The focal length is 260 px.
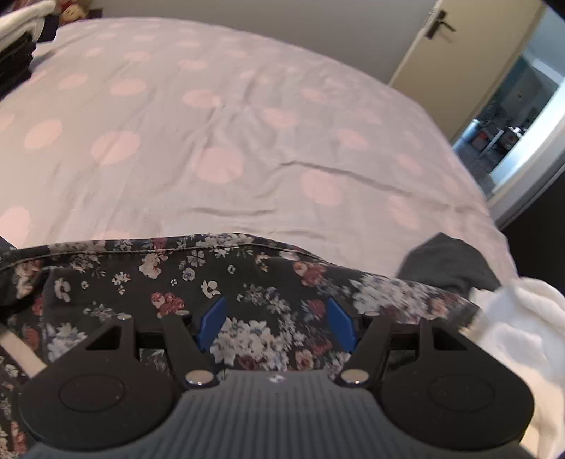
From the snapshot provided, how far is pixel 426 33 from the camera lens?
1133mm

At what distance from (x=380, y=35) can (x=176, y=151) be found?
171.9 cm

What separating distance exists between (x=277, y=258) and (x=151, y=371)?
7.49 inches

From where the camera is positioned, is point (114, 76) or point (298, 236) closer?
point (298, 236)

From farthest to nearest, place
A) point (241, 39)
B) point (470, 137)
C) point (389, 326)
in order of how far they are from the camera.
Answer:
point (470, 137), point (241, 39), point (389, 326)

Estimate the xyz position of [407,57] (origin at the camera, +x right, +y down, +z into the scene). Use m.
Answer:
(0.860, -1.188, 1.313)

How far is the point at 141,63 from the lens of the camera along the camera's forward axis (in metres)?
0.419

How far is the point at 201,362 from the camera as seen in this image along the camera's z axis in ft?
0.201

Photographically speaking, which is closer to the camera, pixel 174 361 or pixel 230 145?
pixel 174 361

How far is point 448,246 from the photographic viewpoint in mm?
334

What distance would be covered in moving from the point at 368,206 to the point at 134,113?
378 mm

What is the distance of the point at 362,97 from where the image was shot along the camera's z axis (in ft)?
2.138

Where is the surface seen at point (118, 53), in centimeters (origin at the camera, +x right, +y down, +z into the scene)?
(-38.0, -42.8, 42.4)

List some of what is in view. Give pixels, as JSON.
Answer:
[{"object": "doorway", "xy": [512, 123]}, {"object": "white fluffy garment", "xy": [523, 335]}]

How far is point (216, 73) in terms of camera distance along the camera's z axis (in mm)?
467

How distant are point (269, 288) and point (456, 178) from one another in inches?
24.63

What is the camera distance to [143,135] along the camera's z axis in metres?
0.305

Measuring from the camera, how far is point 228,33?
69.7 centimetres
